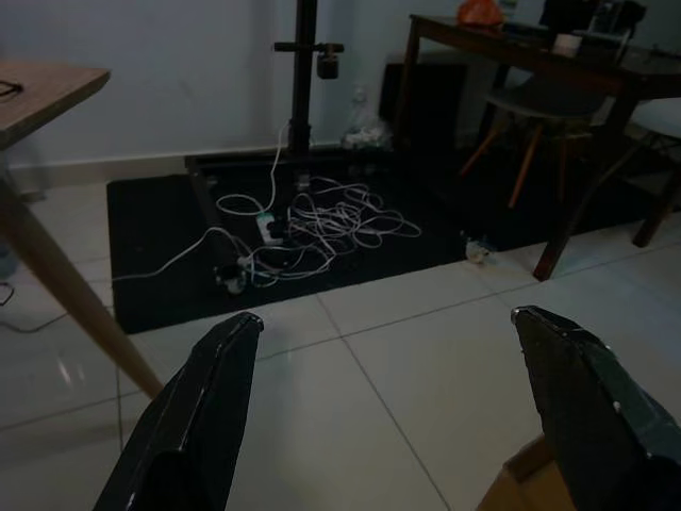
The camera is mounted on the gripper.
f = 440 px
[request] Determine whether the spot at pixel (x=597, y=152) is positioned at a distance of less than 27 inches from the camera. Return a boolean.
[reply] false
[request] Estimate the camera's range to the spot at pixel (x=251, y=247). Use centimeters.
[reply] Roughly 139.3 centimeters.
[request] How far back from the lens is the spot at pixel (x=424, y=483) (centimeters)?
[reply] Maybe 85.6 centimeters.
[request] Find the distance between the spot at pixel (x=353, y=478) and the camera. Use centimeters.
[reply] The spot at pixel (x=353, y=478) sits about 85.2 centimeters away.
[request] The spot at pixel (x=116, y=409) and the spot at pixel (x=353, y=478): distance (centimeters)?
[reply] Straight line: 51.8 centimeters.
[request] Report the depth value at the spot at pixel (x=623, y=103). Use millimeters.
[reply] 1132 millimeters.
